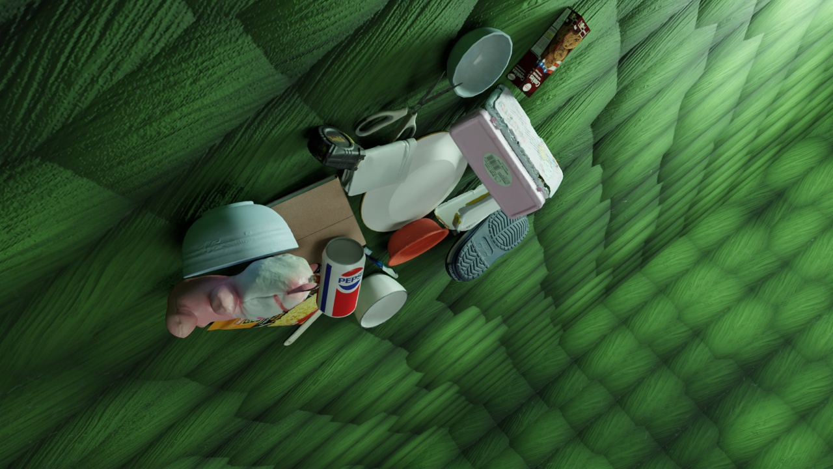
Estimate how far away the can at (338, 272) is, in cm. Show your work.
Opposite edges: (347, 237), (333, 317)
Actual size across the view: about 13.5 cm
Size in pixels = sqrt((347 - 333)^2 + (317 - 237)^2) = 81 px
Focal length: about 600 px
Depth = focal length * actual size / size in pixels = 600 * 13.5 / 81 = 100.0 cm
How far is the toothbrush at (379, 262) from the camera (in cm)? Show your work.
Opposite edges: (363, 248), (397, 278)
Actual size across the view: about 8.9 cm
Size in pixels = sqrt((397 - 363)^2 + (278 - 248)^2) = 45 px
Depth = focal length * actual size / size in pixels = 600 * 8.9 / 45 = 118.7 cm
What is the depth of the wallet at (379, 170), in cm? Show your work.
Opposite edges: (341, 178), (413, 157)
Actual size across the view: about 11.2 cm
Size in pixels = sqrt((413 - 341)^2 + (178 - 157)^2) = 75 px
Depth = focal length * actual size / size in pixels = 600 * 11.2 / 75 = 89.6 cm
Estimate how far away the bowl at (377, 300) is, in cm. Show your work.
Opposite edges: (375, 272), (375, 326)
Actual size across the view: about 10.9 cm
Size in pixels = 326 - 272 = 54 px
Depth = focal length * actual size / size in pixels = 600 * 10.9 / 54 = 121.1 cm
